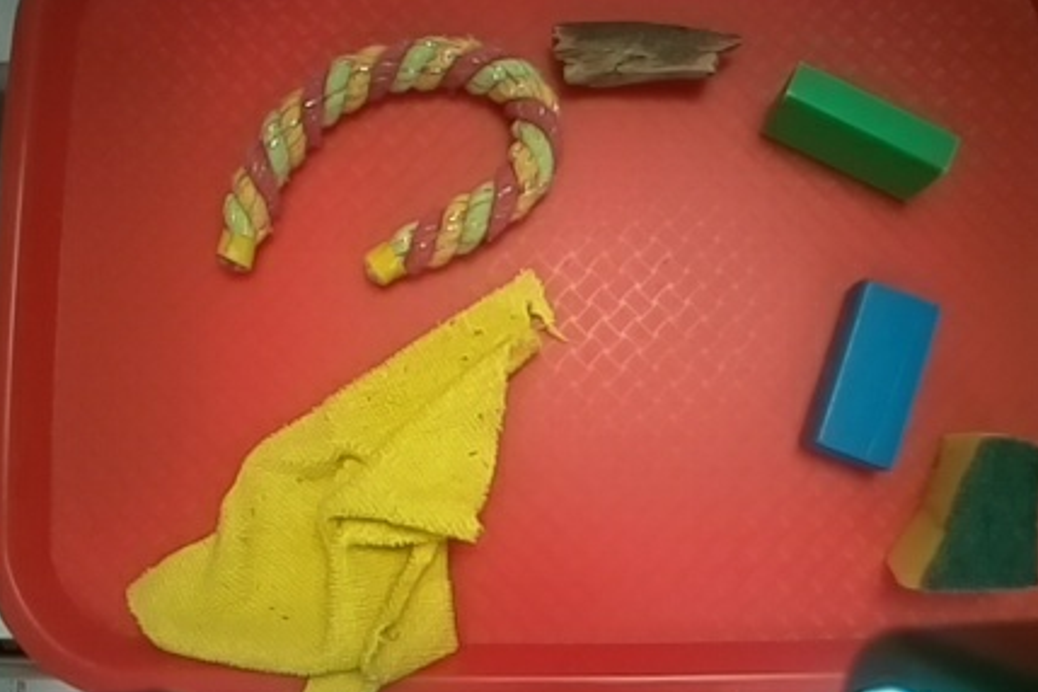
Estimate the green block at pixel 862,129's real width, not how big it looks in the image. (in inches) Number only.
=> 1.1
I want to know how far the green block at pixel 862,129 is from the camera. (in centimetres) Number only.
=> 26.9
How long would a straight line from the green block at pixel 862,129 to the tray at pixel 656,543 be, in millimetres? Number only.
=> 159
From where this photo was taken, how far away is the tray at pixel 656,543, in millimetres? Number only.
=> 281
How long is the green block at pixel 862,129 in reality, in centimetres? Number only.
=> 6.3
